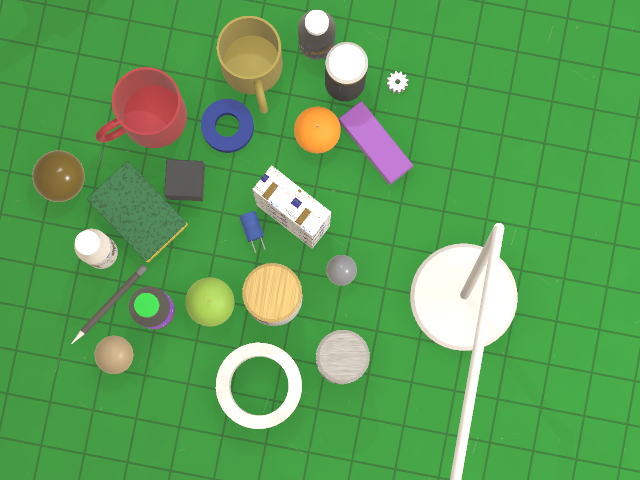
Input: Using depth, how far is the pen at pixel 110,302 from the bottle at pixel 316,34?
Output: It comes to 0.44 m.
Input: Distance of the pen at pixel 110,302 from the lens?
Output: 2.19 m, roughly.
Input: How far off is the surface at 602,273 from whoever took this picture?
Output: The depth is 2.20 m.
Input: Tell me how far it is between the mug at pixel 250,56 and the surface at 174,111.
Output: 0.12 m or so.
